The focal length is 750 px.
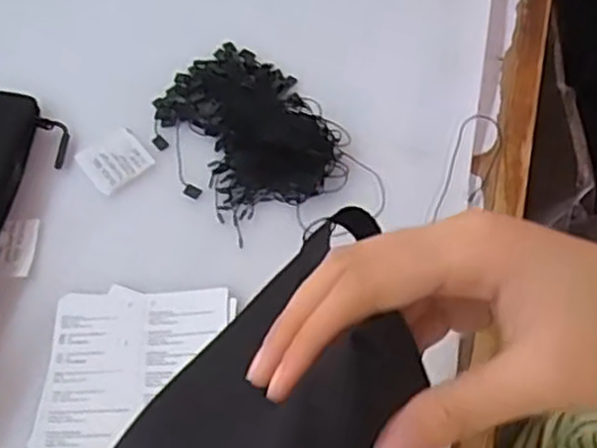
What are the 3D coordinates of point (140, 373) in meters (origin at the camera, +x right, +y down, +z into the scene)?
(-0.086, 0.081, 0.406)

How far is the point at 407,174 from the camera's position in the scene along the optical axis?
45.8 centimetres

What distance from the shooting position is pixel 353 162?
0.456m

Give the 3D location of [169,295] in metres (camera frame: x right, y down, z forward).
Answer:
(-0.074, 0.041, 0.428)

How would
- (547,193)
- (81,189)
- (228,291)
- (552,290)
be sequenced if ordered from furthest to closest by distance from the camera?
(547,193), (81,189), (228,291), (552,290)

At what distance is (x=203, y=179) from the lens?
1.524ft

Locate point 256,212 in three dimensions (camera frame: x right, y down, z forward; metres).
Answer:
(-0.025, -0.007, 0.451)

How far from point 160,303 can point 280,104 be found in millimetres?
148

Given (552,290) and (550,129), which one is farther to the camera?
(550,129)

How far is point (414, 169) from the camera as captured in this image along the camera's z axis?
0.460m

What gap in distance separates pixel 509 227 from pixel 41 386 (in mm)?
281

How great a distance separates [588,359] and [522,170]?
257 millimetres

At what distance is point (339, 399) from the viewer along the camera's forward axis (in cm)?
23.7

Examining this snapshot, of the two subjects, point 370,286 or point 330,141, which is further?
point 330,141

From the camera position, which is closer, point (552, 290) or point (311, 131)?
point (552, 290)

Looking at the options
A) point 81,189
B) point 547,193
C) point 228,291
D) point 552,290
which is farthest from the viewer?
point 547,193

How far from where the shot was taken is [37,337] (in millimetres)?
423

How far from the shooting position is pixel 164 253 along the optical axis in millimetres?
445

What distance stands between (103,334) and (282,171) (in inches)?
5.57

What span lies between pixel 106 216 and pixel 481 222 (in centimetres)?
27.7

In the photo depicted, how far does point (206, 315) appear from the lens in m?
0.421

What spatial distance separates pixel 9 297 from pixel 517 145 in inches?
12.66

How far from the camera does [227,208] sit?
454 mm
